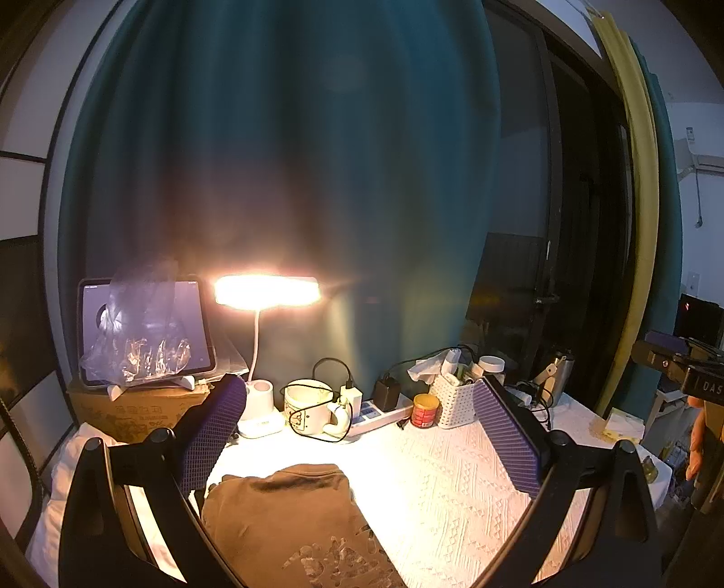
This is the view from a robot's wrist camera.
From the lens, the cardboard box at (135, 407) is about 0.306 meters away.
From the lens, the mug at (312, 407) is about 0.489 meters away.
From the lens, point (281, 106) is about 0.362 meters away.
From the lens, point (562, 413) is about 0.569 meters away.
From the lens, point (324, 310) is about 0.491 meters away.
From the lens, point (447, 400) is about 0.550 meters away.
